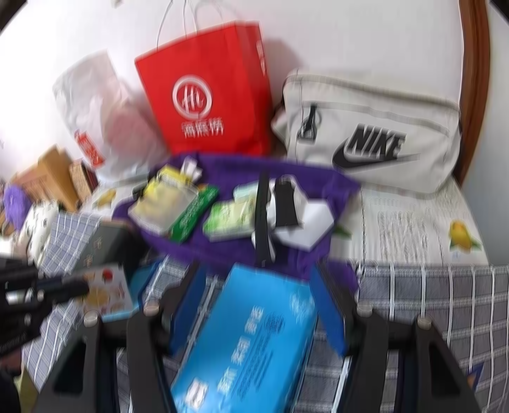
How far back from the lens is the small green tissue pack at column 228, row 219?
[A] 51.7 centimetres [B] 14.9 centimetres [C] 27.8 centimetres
C
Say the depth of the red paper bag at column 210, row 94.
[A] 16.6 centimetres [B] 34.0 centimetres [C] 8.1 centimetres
B
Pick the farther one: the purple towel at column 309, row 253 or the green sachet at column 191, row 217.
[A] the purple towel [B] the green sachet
B
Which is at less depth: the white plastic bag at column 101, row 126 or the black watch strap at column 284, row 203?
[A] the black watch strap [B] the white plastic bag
A
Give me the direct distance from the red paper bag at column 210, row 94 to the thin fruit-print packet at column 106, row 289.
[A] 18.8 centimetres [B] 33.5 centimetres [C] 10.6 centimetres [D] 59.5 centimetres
B
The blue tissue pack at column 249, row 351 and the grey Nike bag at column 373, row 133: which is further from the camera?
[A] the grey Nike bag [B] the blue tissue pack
A
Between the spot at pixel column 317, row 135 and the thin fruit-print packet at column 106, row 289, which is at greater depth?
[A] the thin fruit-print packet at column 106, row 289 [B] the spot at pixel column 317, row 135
B
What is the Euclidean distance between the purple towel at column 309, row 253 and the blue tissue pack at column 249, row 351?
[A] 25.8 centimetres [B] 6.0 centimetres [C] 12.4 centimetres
C
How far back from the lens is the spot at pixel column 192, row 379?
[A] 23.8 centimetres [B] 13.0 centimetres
B
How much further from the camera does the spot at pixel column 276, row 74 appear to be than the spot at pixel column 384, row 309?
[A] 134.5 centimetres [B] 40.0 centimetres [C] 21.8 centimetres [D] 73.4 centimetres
C
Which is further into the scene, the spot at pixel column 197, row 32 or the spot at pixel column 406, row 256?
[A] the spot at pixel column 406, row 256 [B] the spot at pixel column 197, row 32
B
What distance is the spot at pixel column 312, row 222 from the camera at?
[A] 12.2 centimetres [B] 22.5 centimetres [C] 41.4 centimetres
B
